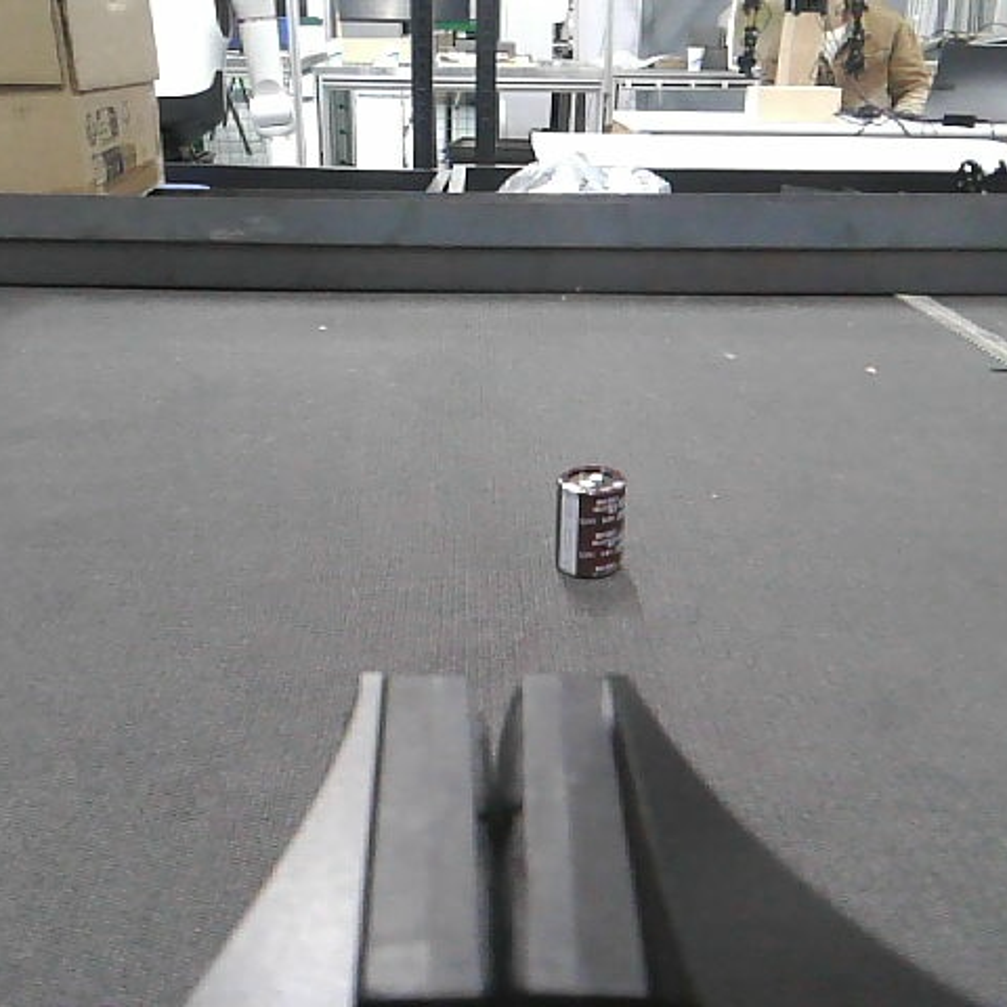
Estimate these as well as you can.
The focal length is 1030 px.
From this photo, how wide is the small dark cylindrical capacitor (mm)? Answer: 29mm
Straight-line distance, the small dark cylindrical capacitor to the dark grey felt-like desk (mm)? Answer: 220mm
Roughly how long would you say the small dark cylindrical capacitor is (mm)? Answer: 50mm
